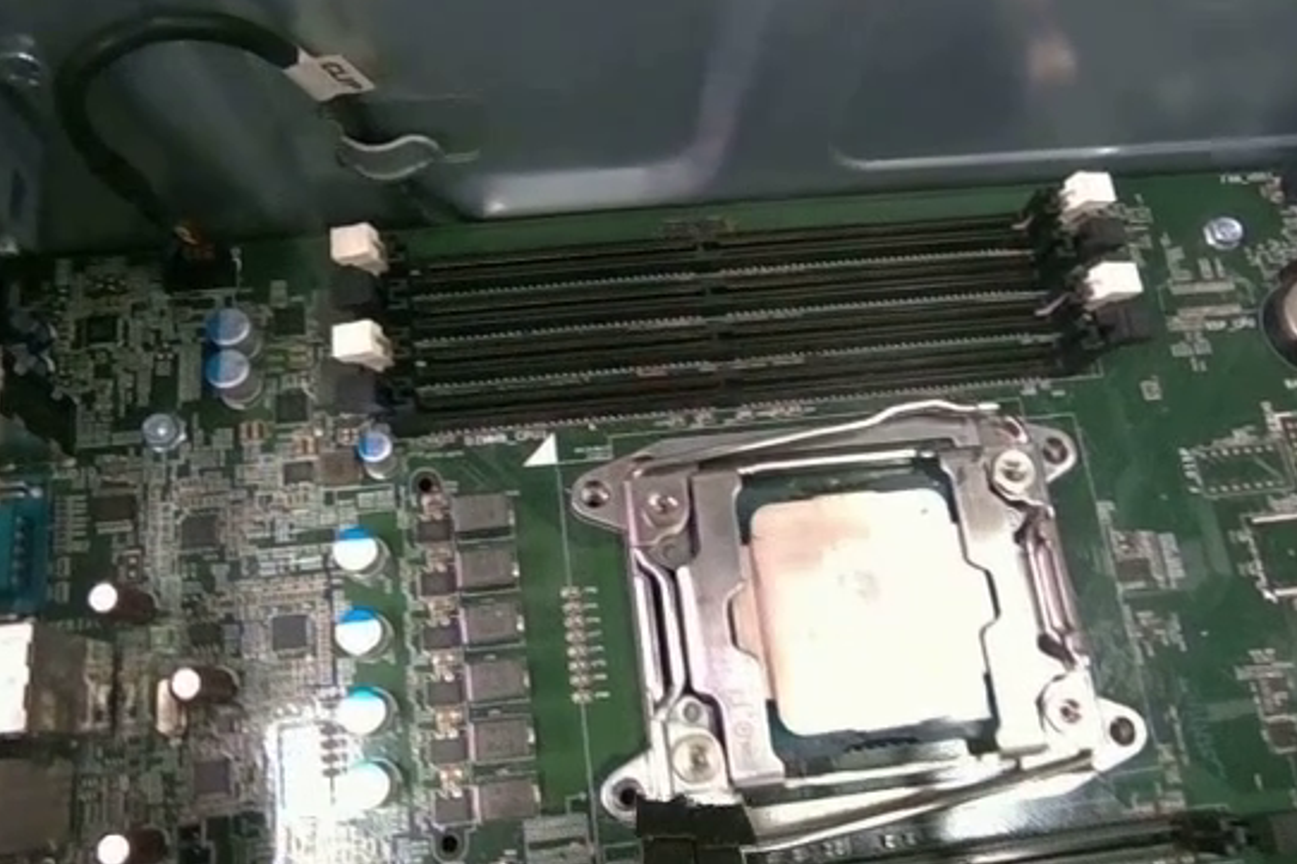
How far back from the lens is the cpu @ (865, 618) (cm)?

17.6

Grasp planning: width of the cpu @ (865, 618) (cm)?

4.5

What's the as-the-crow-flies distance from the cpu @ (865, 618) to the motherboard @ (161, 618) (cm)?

13.2

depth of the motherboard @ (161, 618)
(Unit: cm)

17.6

